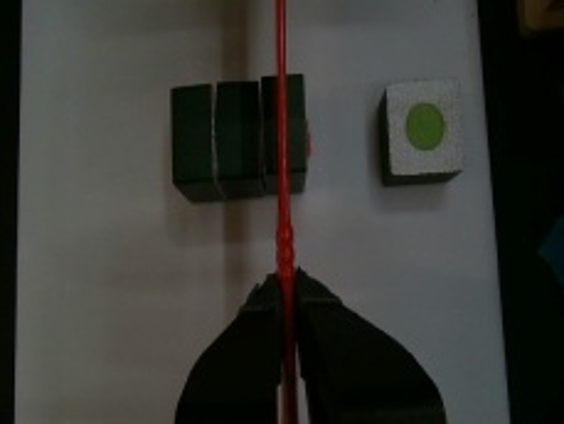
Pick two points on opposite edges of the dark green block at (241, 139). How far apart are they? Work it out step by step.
True span ≈ 2.0 cm
Endpoints: (218, 141), (259, 139)
Apparent span = √((259 - 218)² + (141 - 139)²) = 41 px
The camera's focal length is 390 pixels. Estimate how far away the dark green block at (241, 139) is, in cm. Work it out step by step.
Distance from the camera = focal length × true span / apparent span = 390 × 2.0 / 41 = 19.0 cm
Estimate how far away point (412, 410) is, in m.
0.072
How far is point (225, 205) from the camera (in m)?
0.217
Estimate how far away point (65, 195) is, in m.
0.223
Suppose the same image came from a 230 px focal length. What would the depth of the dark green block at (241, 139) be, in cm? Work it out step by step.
Distance from the camera = focal length × true span / apparent span = 230 × 2.0 / 41 = 11.2 cm
